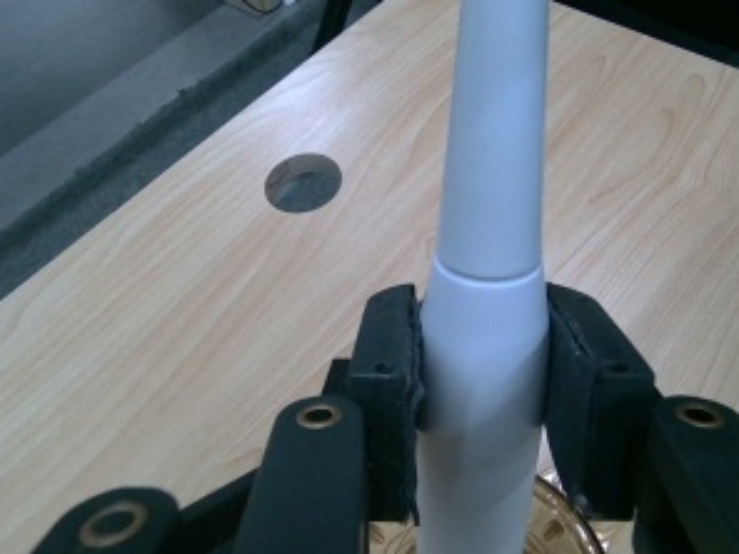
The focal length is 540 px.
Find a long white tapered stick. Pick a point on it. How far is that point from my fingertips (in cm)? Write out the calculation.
Where the fingertips would meet: pixel (468, 335), depth ≈ 11.4 cm
Long white tapered stick: pixel (485, 293), depth ≈ 8.1 cm
Forward = object depth − fingertip depth = 8.1 − 11.4 = -3.3 cm
Right of the fingertips ≈ 0.0 cm
Down from the fingertips ≈ -0.8 cm
Distance = √(forward² + right² + down²) = √((-3.3)² + 0.0² + (-0.8)²) = 3.4 cm
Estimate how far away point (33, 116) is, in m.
1.262
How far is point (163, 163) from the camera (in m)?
1.172
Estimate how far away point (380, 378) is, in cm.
7.5
